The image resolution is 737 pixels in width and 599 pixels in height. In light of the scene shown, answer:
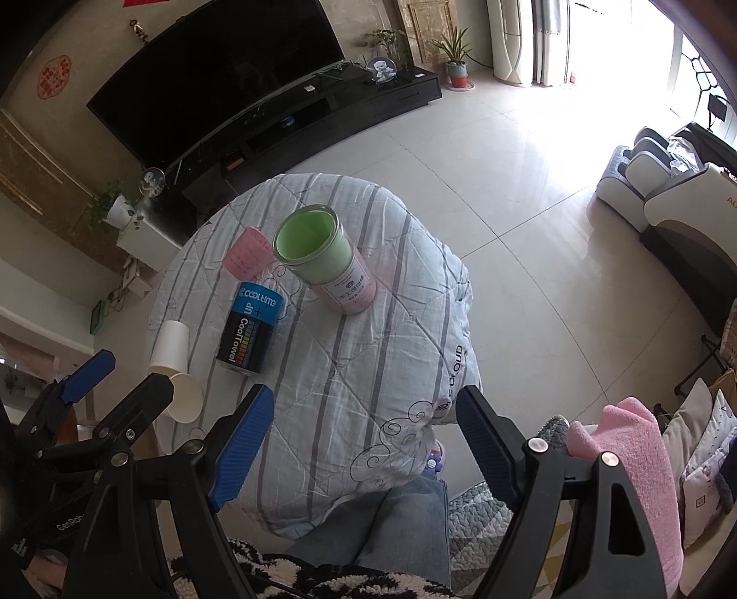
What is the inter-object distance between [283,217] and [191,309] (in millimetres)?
233

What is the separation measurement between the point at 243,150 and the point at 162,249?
0.896 m

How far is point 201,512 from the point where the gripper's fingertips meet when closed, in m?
0.091

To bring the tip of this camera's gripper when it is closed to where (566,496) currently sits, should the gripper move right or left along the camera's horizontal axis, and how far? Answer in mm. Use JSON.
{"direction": "right", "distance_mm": 63}

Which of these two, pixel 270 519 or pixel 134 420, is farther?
pixel 270 519

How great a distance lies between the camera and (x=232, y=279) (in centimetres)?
44.0

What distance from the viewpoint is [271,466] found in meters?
0.311

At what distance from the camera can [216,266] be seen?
18.31 inches

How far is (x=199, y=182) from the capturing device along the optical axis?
1723mm

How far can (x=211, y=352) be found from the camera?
399 millimetres

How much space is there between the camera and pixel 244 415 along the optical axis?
0.091 metres

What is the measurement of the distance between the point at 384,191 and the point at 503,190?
108.4cm

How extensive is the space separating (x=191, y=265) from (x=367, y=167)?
4.190 feet

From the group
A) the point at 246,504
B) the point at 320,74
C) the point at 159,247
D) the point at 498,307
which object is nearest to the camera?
the point at 246,504

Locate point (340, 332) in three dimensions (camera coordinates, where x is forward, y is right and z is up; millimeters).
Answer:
(351, -28, -21)

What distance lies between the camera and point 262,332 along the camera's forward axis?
1.122 ft

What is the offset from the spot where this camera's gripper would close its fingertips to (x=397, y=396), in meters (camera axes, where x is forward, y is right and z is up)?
(0.175, 0.036, -0.053)

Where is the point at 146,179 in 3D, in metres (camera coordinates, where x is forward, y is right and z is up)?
(1.240, -1.360, 0.852)

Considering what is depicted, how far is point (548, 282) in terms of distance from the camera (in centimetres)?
98.2

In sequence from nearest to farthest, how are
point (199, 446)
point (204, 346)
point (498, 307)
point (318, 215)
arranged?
point (199, 446) < point (318, 215) < point (204, 346) < point (498, 307)

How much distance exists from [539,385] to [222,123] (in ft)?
7.139

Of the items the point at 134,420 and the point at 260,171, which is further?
the point at 260,171

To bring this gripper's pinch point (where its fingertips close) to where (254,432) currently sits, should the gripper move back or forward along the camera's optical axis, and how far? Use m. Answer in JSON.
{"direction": "back", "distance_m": 0.035}

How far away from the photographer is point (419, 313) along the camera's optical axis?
13.07 inches

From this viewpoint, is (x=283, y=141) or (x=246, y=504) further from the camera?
(x=283, y=141)

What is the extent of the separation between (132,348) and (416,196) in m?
2.128

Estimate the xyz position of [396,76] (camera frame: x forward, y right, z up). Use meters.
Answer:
(1.414, 0.224, 1.625)
